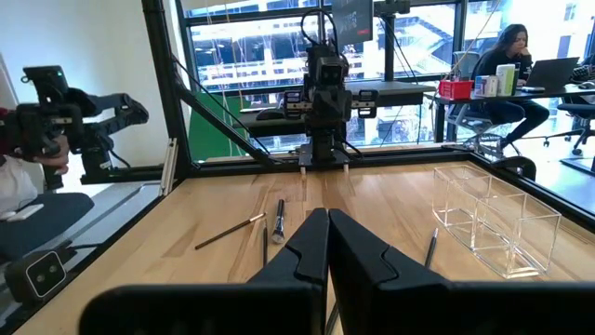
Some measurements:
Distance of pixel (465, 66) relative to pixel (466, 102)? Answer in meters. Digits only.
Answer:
0.889
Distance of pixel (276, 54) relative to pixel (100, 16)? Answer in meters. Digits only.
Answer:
1.638
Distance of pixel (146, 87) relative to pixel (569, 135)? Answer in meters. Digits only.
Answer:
4.604
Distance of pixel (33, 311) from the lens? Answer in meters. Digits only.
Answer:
0.349
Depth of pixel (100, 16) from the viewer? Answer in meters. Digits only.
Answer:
2.681
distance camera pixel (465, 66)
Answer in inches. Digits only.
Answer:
114.2
